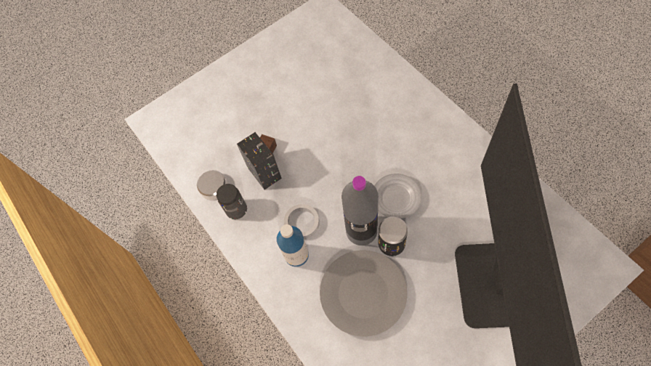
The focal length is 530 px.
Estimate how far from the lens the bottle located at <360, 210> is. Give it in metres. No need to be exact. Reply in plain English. The camera sees the bottle located at <360, 210> at a depth of 1.2 metres.
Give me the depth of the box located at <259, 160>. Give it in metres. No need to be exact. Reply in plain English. From the lens, the box located at <259, 160> is about 1.4 metres away.
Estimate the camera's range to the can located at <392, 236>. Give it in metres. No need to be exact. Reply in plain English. The camera is separated from the can located at <392, 236> by 1.3 metres.
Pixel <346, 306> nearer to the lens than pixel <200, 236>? Yes.
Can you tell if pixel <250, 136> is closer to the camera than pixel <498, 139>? No.
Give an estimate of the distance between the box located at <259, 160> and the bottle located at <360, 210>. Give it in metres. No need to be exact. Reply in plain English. The straight-line distance between the box located at <259, 160> and the bottle located at <360, 210> is 0.3 metres.
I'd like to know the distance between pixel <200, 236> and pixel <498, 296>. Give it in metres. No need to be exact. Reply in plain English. A string stretched from pixel <200, 236> to pixel <498, 296> would measure 1.4 metres.
